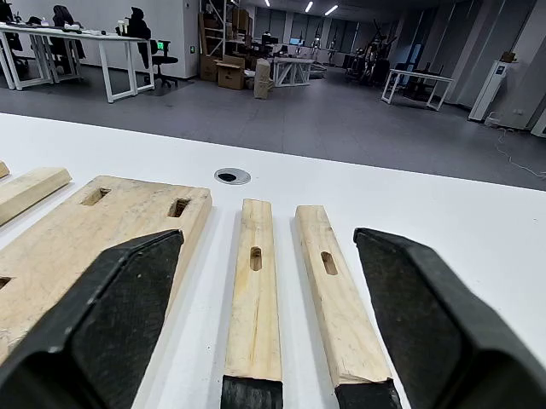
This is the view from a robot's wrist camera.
Question: Along the viewing direction, how far away is the point at x=421, y=254? No need to be exact.
Answer: About 68 mm

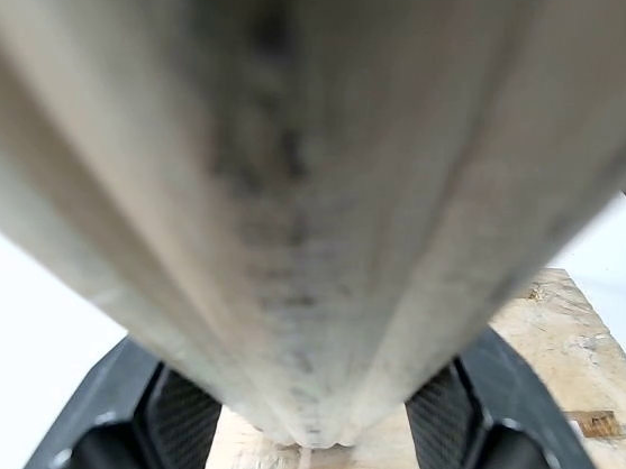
Question: Along the viewing direction, how far away is the point at x=14, y=348? No need to be exact.
Answer: About 189 mm

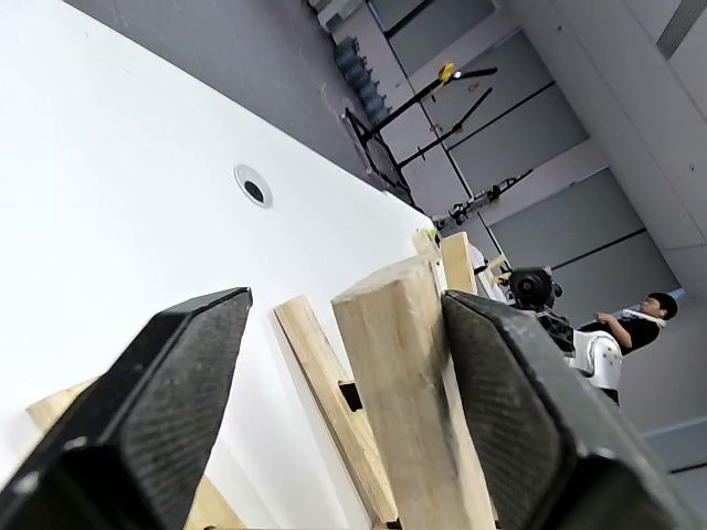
Question: Along the viewing direction, how far away is the point at x=337, y=232? No need to be exact.
Answer: About 546 mm

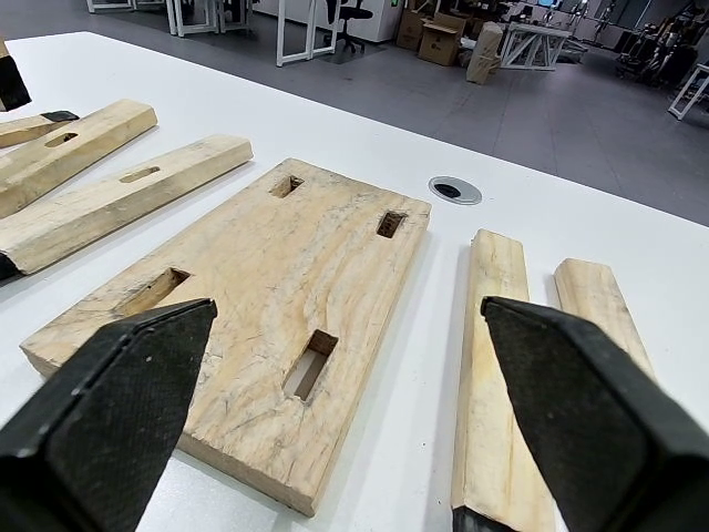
Question: Along the viewing direction, how far away is the point at x=127, y=433? No need to be exact.
Answer: About 62 mm

